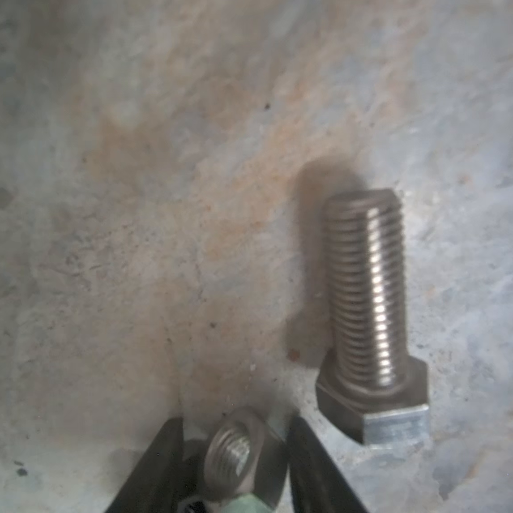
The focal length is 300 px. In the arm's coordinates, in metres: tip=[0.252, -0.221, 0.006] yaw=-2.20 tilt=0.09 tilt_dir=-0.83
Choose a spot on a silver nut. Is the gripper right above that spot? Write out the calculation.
Silver nut: at (234, 455)
Where the gripper would land: (233, 434)
Error right in the picture ≈ 0.000 m
Error up in the picture ≈ 0.003 m
Picture right, in the arm's axes = (cos(yaw), sin(yaw)) = (cos(-2.20), sin(-2.20)) = (-0.589, -0.808)
Picture up, in the arm's axes = (-sin(yaw), cos(yaw)) = (0.808, -0.589)
Move = error right × picture right + error up × picture up = 0.000 × (-0.589, -0.808) + 0.003 × (0.808, -0.589) = (0.002, -0.002) m
Target = tip + move = (0.252, -0.221) + (0.002, -0.002) = (0.254, -0.223) m
Length of the move = √(0.002² + (-0.002)²) = 0.003 m
Lined up (within 0.02 m)? 0.003 < 0.02, so yes
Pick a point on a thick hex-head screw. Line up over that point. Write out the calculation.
Thick hex-head screw: at (366, 292)
Where the gripper would land: (233, 434)
Error right in the picture ≈ 0.029 m
Error up in the picture ≈ 0.052 m
Picture right, in the arm's axes = (cos(yaw), sin(yaw)) = (cos(-2.20), sin(-2.20)) = (-0.589, -0.808)
Picture up, in the arm's axes = (-sin(yaw), cos(yaw)) = (0.808, -0.589)
Move = error right × picture right + error up × picture up = 0.029 × (-0.589, -0.808) + 0.052 × (0.808, -0.589) = (0.025, -0.054) m
Target = tip + move = (0.252, -0.221) + (0.025, -0.054) = (0.277, -0.275) m
Length of the move = √(0.025² + (-0.054)²) = 0.060 m
Lined up already (within 0.02 m)? 0.060 ≥ 0.02, so no
